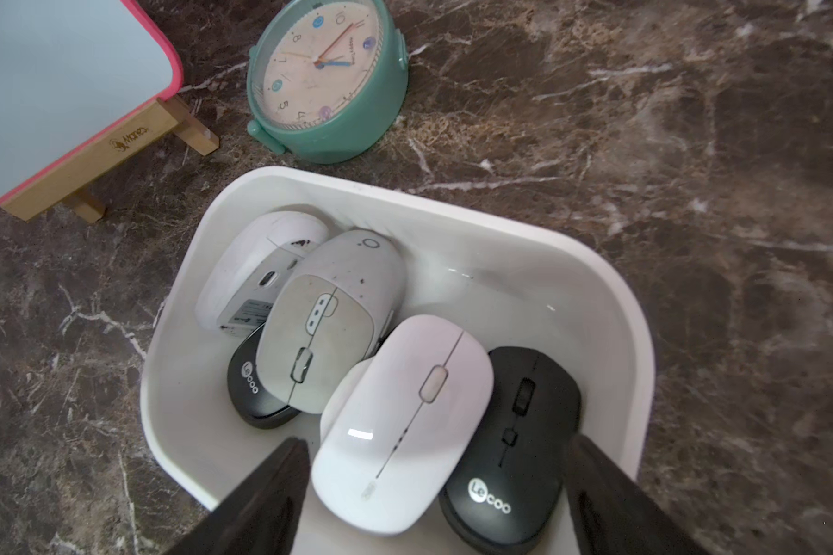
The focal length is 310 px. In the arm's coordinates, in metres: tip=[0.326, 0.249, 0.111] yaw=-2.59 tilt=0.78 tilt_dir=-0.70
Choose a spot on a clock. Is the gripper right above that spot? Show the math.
Clock: pixel (322, 72)
Where the gripper would land: (466, 427)
Error right in the picture ~ -0.103 m
Error up in the picture ~ 0.222 m
Picture right, in the arm's axes = (cos(yaw), sin(yaw)) = (cos(-2.59), sin(-2.59)) = (-0.852, -0.524)
Picture up, in the arm's axes = (-sin(yaw), cos(yaw)) = (0.524, -0.852)
Move = error right * picture right + error up * picture up = -0.103 * (-0.852, -0.524) + 0.222 * (0.524, -0.852) = (0.204, -0.135) m
Goal = tip + move = (0.326, 0.249) + (0.204, -0.135) = (0.530, 0.114) m
Distance to move = sqrt(0.204**2 + (-0.135)**2) = 0.245 m
Lined up (within 0.02 m)? 0.245 >= 0.02, so no
